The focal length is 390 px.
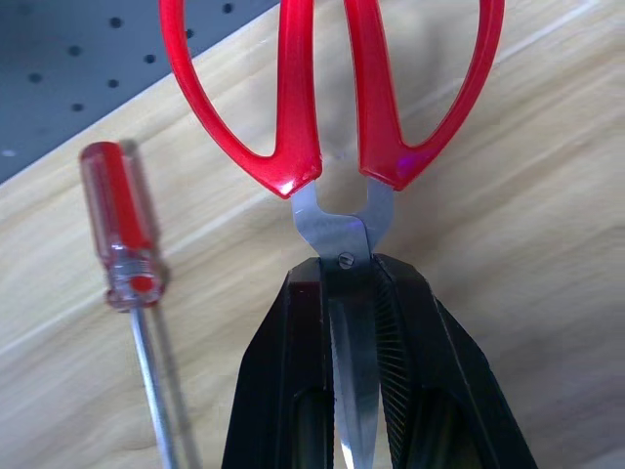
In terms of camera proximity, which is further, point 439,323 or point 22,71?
point 22,71

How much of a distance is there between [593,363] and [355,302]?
9.0 centimetres

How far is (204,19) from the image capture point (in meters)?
0.220

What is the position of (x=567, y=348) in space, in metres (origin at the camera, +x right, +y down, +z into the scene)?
(0.086, 0.037, 0.127)

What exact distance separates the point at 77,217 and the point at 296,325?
0.198 m

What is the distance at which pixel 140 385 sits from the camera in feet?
0.557

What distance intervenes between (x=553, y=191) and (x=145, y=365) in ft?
0.596

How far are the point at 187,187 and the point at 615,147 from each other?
7.34 inches

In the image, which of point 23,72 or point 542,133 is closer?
point 542,133

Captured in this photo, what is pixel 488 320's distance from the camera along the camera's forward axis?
0.136m

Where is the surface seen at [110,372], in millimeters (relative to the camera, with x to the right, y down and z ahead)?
(-94, 63, 177)

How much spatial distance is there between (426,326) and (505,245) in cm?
9.1

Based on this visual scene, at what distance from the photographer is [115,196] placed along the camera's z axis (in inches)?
7.79

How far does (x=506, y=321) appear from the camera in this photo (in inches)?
5.29

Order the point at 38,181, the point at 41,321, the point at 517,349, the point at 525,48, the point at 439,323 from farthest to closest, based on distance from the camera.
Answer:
the point at 38,181, the point at 41,321, the point at 525,48, the point at 517,349, the point at 439,323

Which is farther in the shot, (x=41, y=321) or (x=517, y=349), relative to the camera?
(x=41, y=321)

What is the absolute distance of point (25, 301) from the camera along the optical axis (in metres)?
0.208

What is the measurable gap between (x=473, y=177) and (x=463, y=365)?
0.353 ft

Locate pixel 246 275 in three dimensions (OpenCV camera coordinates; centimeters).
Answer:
(-2.9, 1.6, 17.2)

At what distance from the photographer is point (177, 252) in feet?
0.614

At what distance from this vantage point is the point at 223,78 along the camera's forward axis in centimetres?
21.6

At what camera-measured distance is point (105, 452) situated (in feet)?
0.544

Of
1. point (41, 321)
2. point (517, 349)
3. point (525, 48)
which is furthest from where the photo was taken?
point (41, 321)
